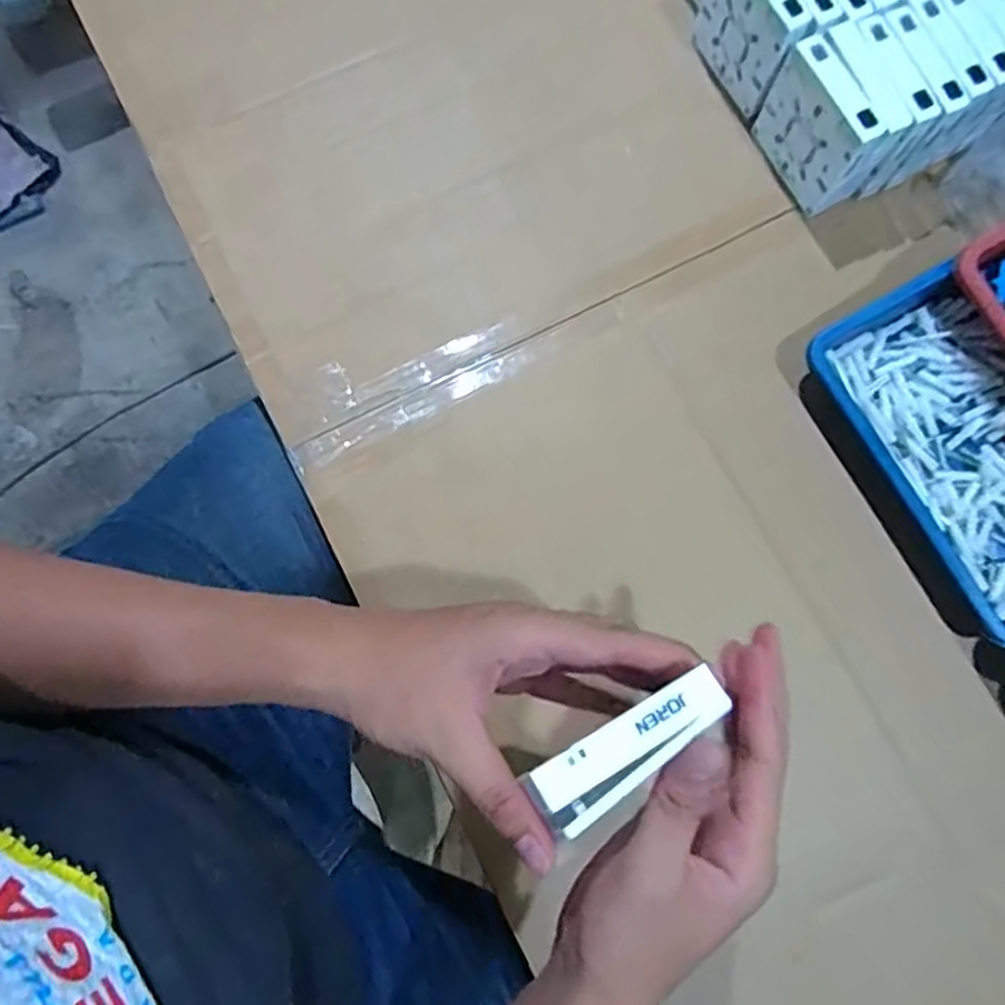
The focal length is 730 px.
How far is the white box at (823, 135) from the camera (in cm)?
53.1
